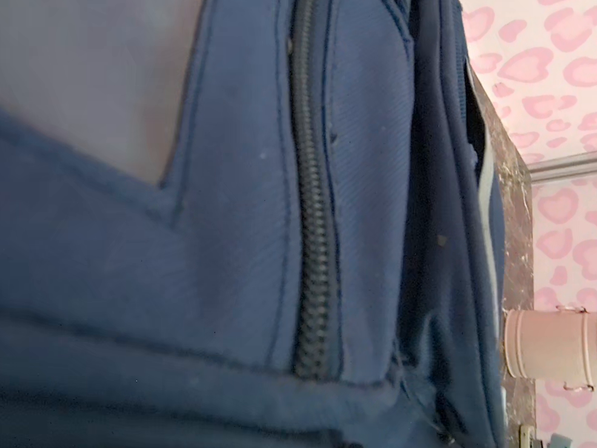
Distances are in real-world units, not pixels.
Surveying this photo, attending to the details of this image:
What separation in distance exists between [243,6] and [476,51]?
1.968 ft

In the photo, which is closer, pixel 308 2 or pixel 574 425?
pixel 308 2

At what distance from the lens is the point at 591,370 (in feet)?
1.608

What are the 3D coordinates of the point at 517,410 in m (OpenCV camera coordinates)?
(0.332, 0.263, 0.586)

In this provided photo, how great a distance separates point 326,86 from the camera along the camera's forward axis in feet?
0.319

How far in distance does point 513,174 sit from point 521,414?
36.4 centimetres

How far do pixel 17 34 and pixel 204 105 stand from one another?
0.084 ft

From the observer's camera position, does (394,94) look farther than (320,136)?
Yes

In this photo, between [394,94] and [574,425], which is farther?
[574,425]

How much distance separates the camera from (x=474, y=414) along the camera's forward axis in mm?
122

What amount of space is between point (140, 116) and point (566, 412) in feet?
2.839

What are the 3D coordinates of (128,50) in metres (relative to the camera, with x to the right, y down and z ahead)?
(-0.025, -0.024, 0.064)

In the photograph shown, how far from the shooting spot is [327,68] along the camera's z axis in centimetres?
10.0

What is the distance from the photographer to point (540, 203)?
0.819 m

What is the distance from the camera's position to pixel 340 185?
91mm

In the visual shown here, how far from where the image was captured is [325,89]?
0.097 m

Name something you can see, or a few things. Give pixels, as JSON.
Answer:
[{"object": "zipper", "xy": [316, 187]}]

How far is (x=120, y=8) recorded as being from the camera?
0.065 m
